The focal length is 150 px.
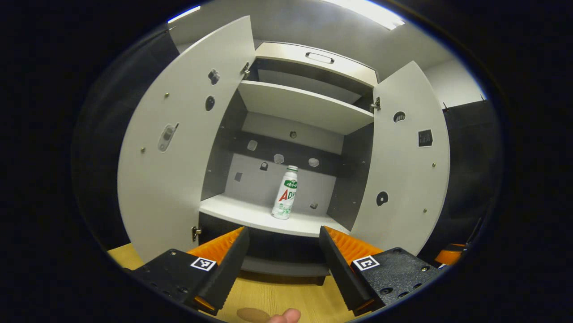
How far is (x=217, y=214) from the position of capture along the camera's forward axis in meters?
0.338

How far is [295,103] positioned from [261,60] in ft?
0.787

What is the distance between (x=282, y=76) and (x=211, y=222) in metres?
0.704

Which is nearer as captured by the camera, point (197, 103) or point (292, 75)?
point (197, 103)

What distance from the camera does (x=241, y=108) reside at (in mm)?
522

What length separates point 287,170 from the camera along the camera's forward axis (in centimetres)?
46.4

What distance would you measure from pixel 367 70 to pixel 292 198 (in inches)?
24.81

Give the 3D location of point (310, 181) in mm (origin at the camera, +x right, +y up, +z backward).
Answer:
(119, -94, -650)

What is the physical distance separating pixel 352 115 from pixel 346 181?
296mm

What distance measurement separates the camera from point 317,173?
0.653m

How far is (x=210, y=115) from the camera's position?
0.287 metres

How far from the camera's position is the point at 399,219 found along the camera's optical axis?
22.4 cm

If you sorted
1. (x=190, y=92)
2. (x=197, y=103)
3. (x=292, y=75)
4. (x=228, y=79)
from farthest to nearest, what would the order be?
(x=292, y=75) → (x=228, y=79) → (x=197, y=103) → (x=190, y=92)

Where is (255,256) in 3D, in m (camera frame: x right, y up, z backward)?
(-0.105, -0.372, -0.399)

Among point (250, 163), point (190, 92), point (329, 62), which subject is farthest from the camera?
point (250, 163)

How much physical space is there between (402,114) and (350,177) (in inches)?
13.18

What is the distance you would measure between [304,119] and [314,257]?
671 mm

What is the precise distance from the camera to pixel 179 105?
0.563 ft

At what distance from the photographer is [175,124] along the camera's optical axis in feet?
0.595

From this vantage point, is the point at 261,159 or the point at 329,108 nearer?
the point at 329,108

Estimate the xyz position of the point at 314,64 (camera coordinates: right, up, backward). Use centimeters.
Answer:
(10.0, 39.0, -37.7)

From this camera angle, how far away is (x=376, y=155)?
376 millimetres

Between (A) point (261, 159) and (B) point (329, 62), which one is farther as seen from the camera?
(A) point (261, 159)
